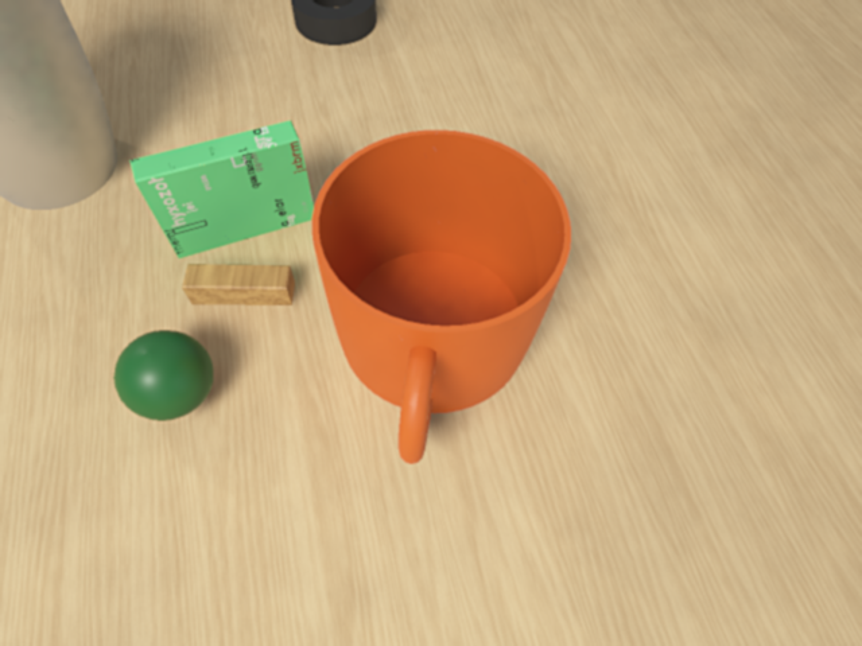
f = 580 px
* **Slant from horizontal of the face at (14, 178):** 80 degrees
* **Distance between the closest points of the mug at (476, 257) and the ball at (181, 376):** 2 in
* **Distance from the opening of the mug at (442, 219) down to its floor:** 3 in
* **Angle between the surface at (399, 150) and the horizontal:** 90 degrees
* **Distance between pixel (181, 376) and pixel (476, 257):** 6 in
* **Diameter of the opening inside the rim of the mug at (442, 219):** 4 in
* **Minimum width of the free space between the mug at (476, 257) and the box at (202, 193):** 2 in
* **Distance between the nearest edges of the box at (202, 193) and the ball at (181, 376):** 2 in
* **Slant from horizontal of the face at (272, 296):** 90 degrees
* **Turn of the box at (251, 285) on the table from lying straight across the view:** 0 degrees
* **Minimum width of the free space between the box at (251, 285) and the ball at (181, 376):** 1 in
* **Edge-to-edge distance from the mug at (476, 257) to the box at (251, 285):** 1 in
